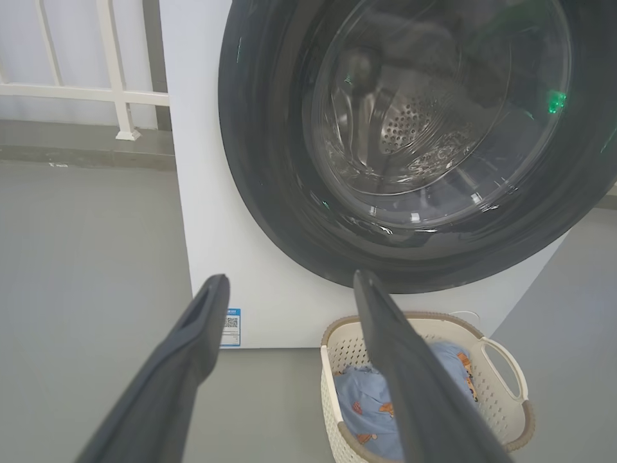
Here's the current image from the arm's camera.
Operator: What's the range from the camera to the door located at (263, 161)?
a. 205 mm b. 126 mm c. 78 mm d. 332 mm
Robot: d.
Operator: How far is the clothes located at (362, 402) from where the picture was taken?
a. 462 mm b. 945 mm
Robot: a.
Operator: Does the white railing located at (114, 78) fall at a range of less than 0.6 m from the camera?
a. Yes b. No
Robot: b.
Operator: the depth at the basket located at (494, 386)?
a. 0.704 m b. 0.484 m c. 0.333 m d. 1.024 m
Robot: b.
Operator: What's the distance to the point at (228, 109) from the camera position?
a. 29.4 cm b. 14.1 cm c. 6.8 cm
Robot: a.
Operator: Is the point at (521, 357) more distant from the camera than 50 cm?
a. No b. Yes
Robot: b.
